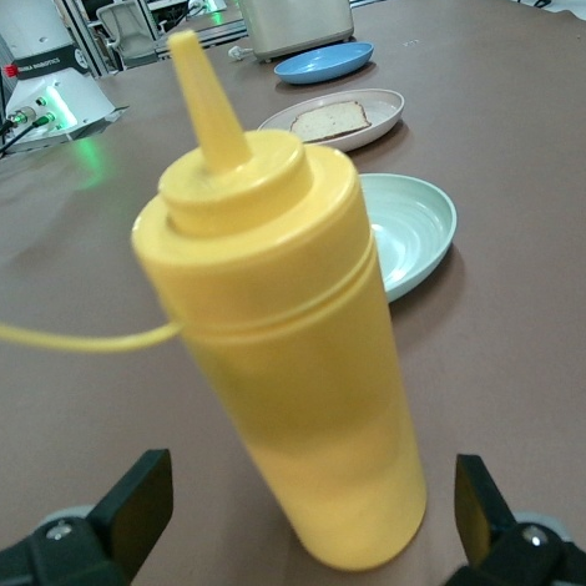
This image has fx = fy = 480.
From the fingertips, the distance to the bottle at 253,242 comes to 9.2 cm.
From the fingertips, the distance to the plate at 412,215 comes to 27.9 cm.
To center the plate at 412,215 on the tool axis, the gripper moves 6.6 cm right and 9.3 cm up.
